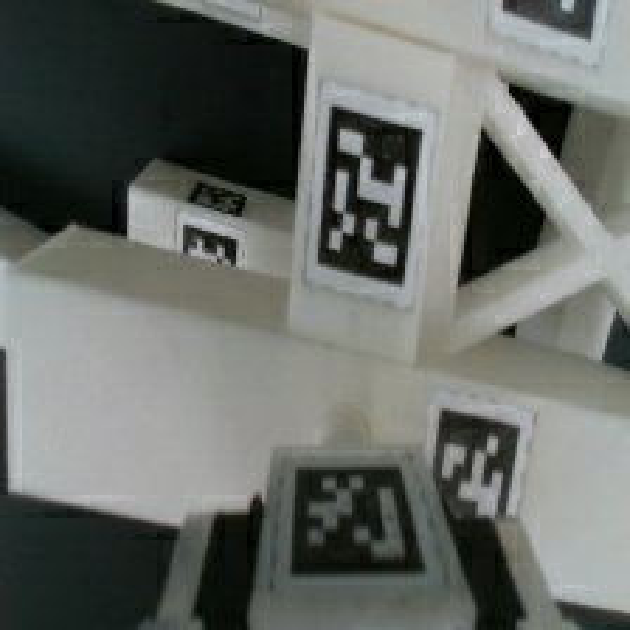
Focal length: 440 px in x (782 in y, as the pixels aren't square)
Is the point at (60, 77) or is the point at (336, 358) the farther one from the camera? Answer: point at (60, 77)
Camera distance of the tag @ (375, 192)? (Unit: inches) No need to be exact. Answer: 4
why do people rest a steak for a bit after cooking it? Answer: so it keeps more of its juices
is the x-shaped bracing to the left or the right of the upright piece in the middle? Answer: the x-shaped bracing is to the right of the upright piece.
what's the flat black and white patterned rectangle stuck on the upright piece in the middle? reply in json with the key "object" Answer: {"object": "fiducial marker tag"}
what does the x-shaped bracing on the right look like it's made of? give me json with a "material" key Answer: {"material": "white plastic, possibly 3d printed"}
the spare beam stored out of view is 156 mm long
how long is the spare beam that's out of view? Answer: the spare beam is 156 mm long.
